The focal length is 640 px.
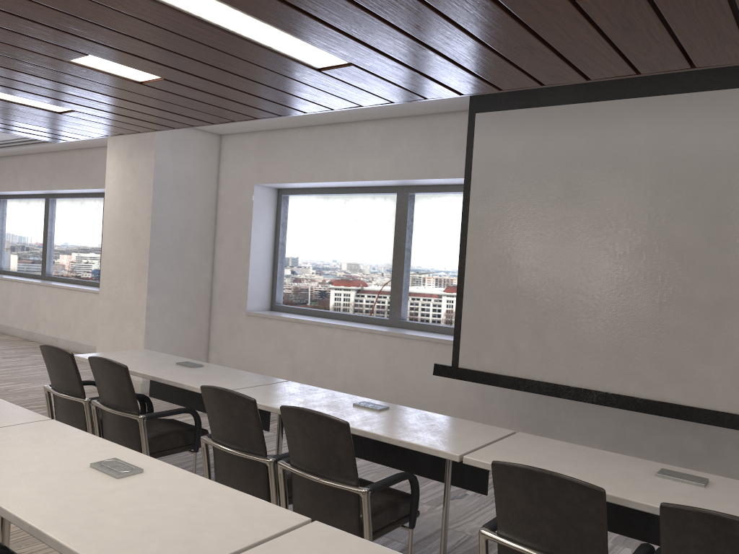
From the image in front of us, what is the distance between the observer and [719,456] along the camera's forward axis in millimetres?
4374

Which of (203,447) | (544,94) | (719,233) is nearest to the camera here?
(203,447)

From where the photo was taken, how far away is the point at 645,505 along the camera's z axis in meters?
2.22

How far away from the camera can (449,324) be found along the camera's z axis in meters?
6.12

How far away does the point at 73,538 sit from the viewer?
168cm

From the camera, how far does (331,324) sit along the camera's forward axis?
6412mm

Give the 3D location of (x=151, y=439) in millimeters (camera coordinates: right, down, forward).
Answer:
(-1226, 916, 3607)

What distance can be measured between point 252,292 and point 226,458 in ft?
13.9

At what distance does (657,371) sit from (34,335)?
9.16 meters

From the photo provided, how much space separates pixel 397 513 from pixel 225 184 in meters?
5.32

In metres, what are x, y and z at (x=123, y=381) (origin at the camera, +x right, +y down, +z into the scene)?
(-1.34, 0.57, 3.48)

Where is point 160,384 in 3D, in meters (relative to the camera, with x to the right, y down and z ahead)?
(-1.55, 0.79, 4.75)

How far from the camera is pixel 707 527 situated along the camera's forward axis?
1769 millimetres

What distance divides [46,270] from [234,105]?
8.05 m

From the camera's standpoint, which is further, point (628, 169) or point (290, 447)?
point (628, 169)

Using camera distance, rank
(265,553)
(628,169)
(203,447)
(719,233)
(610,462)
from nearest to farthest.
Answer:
(265,553)
(610,462)
(203,447)
(719,233)
(628,169)

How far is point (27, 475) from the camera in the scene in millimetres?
2115

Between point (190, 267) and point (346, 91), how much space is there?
4.35 meters

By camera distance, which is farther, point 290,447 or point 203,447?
point 203,447

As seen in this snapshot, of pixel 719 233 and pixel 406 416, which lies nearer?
pixel 406 416

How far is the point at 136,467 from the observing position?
87.6 inches

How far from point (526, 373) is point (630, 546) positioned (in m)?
1.27

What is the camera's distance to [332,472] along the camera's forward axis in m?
2.66
